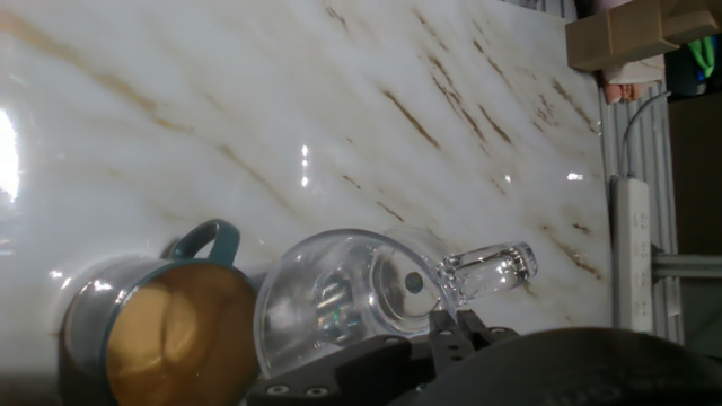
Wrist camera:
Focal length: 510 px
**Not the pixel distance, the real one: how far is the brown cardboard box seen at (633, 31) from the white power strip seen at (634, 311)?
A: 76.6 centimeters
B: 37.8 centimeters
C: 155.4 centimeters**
B

